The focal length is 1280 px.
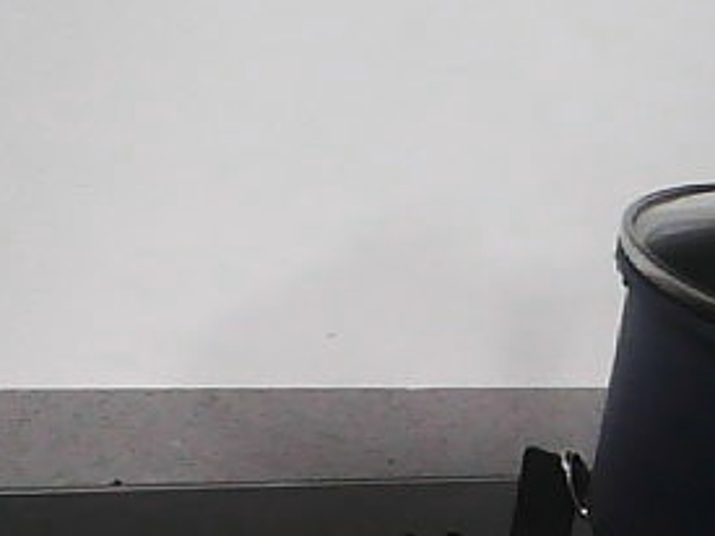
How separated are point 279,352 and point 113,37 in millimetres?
153

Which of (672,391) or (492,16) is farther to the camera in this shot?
(492,16)

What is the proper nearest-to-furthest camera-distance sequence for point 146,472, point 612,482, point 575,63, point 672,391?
point 672,391 → point 612,482 → point 146,472 → point 575,63

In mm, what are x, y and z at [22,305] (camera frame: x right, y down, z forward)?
(-136, 16, 532)

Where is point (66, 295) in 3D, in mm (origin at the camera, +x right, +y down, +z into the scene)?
(-119, 11, 535)

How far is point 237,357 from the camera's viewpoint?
1.853 ft

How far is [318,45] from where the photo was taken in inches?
20.77

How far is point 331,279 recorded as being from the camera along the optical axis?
564mm

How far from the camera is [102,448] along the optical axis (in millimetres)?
498

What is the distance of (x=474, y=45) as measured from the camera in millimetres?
545

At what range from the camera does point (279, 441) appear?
523 millimetres

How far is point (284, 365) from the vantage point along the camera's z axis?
572mm

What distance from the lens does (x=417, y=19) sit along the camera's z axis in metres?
0.535

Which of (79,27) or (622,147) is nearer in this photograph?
(79,27)

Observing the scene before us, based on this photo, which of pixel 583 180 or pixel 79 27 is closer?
pixel 79 27

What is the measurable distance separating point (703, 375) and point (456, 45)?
284 mm

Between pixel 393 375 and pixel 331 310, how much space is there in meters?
0.046

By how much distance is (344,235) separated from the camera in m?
0.559

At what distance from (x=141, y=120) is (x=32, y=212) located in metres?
0.056

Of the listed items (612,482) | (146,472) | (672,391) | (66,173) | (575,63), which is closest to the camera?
(672,391)

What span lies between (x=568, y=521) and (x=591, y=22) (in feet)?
0.822

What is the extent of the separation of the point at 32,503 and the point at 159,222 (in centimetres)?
13.5

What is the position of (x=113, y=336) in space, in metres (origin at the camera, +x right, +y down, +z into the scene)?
(-0.103, 0.029, 0.547)
